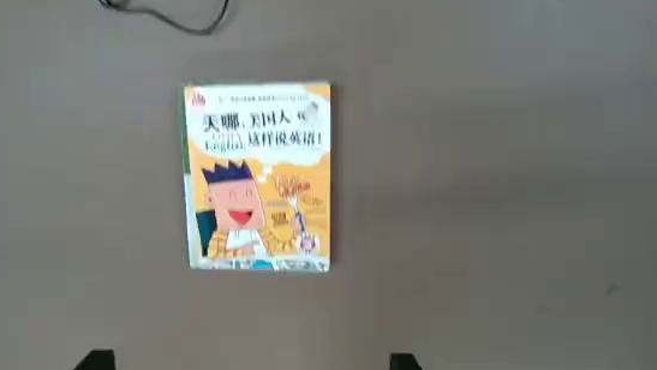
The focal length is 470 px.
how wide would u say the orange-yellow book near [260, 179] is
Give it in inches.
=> The width of the orange-yellow book near [260, 179] is 7.4 in.
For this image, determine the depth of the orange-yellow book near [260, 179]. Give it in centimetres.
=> The orange-yellow book near [260, 179] lies at roughly 58.8 cm from the camera.
